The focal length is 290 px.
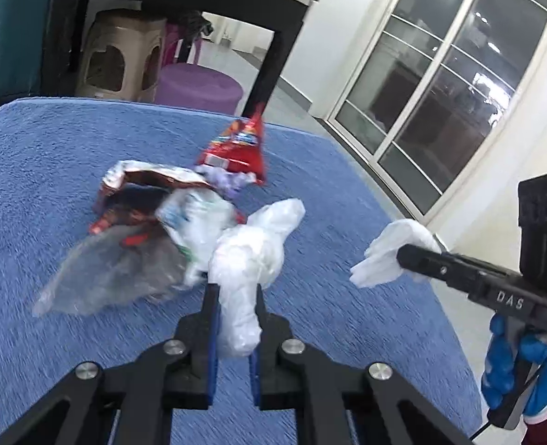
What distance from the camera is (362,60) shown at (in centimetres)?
181.7

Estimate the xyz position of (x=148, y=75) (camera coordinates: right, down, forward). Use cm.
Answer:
(-47.8, -58.9, 94.2)

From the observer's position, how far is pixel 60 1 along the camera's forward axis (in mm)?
378

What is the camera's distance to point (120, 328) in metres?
0.166

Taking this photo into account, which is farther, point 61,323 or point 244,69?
point 244,69

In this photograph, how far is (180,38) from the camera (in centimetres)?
109.2

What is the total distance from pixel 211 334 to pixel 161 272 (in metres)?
0.121

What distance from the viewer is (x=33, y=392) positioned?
0.104 meters

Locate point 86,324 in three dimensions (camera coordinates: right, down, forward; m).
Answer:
(-0.125, 0.072, 0.155)

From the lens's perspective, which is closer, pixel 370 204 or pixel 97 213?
pixel 97 213

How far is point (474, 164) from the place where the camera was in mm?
1296

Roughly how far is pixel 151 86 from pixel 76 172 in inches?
37.39

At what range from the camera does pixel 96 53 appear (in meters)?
0.785

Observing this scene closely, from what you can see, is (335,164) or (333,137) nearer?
(335,164)

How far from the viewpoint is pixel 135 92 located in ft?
3.029

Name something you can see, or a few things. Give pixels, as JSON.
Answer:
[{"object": "crumpled clear plastic bag", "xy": [247, 256]}]

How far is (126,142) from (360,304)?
12.77 inches

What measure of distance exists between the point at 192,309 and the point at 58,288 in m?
0.103
